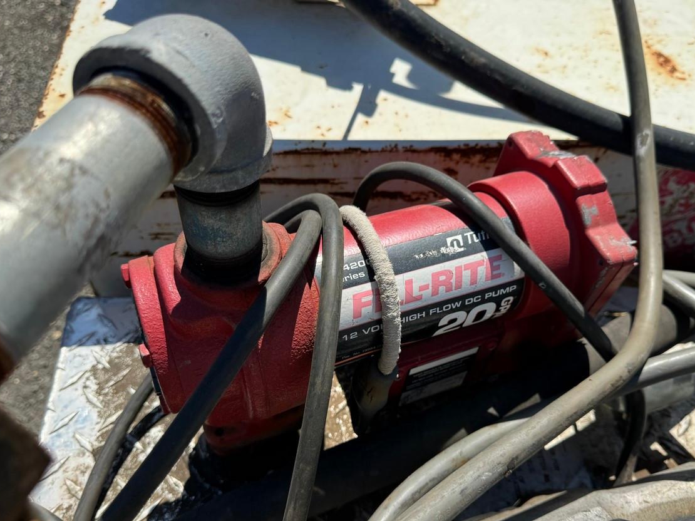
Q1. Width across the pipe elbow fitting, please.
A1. 6.6 centimetres.

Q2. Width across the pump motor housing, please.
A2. 12.9 centimetres.

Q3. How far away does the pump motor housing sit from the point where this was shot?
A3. 48.3 centimetres.

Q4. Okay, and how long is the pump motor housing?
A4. 33.6 centimetres.

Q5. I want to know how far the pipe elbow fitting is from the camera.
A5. 31.4 centimetres.

